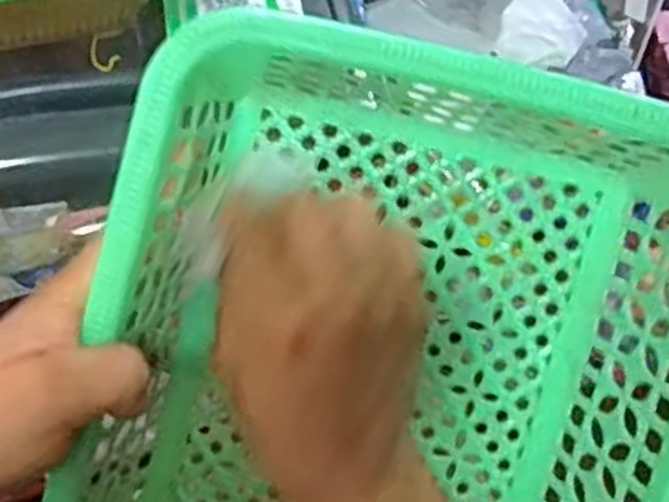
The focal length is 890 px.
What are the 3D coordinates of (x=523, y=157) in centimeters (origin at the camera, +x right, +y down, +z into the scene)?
(8.0, -4.0, 37.9)

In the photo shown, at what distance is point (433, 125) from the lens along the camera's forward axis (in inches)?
14.76

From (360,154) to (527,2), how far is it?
2.602ft

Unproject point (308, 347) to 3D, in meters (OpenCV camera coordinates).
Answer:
(-0.009, 0.033, 0.313)

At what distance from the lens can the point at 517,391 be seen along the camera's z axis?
0.405 m

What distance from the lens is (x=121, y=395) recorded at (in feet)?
1.001

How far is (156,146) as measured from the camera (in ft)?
0.987

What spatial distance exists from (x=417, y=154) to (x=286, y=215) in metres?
0.071

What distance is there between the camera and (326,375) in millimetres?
318

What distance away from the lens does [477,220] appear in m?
0.385

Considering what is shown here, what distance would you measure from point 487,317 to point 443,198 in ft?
0.186

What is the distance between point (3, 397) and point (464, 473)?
21.1cm

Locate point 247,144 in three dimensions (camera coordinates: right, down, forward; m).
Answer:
(-0.037, -0.045, 0.372)

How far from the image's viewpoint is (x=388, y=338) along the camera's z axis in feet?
1.096

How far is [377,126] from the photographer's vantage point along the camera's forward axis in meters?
0.373

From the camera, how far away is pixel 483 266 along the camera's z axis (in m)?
0.391

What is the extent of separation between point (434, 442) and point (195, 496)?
11.2 cm
